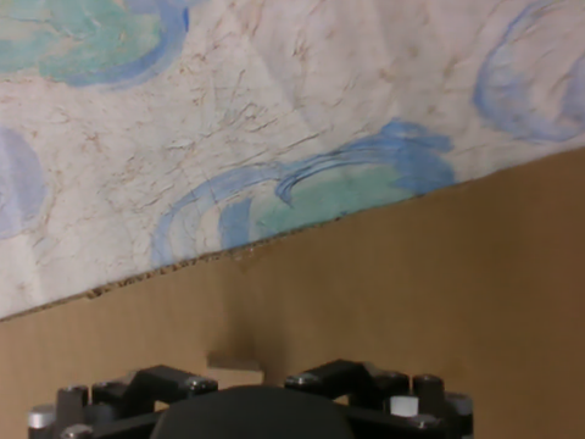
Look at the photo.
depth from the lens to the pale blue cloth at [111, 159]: 12.1 inches
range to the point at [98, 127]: 12.1 inches
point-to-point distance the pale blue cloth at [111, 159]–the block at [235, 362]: 5.3 inches
